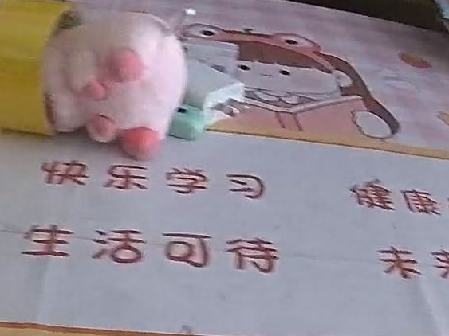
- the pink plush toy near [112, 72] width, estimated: 9 cm
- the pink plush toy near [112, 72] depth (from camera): 34 cm
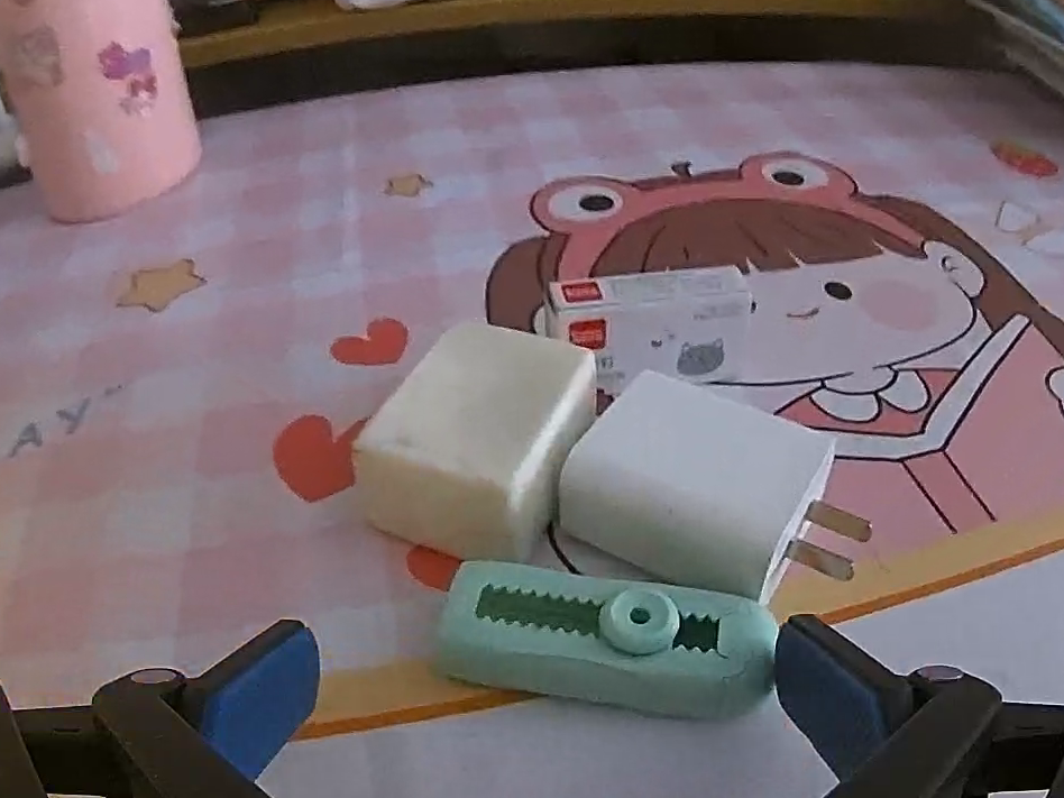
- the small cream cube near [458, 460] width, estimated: 4 cm
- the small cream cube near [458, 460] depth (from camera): 18 cm
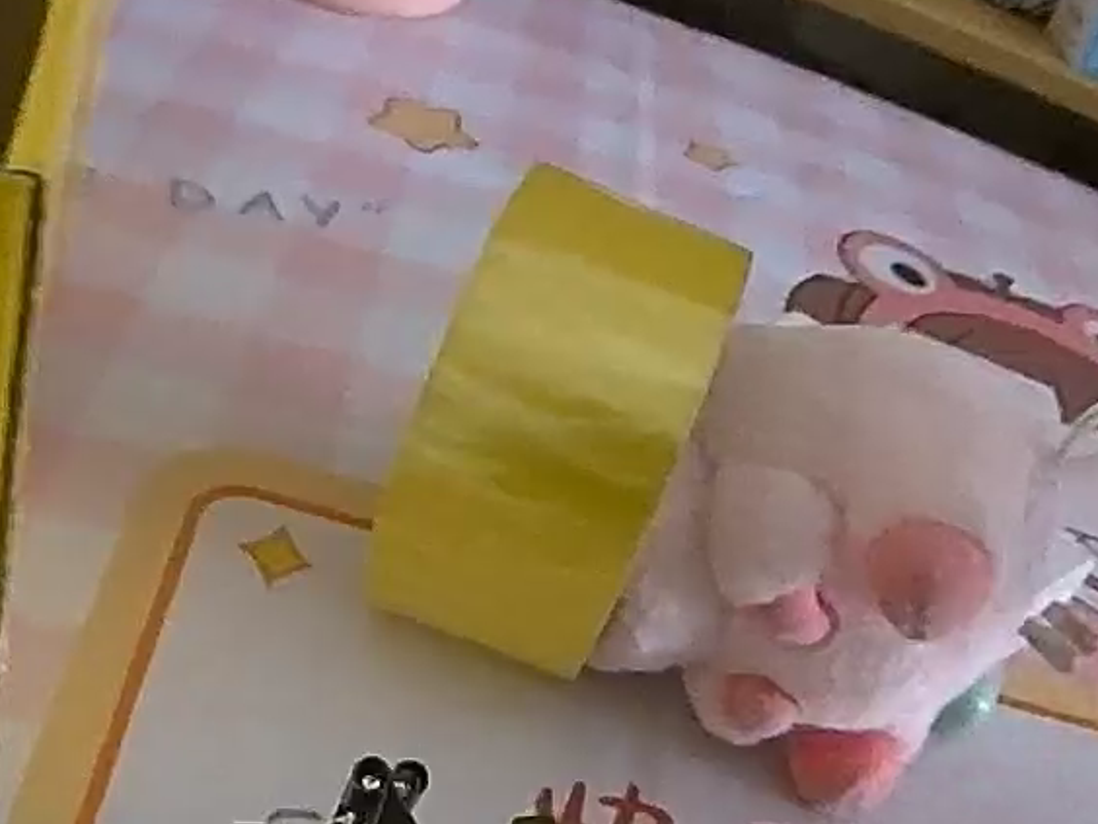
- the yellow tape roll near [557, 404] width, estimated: 4 cm
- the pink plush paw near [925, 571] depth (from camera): 23 cm
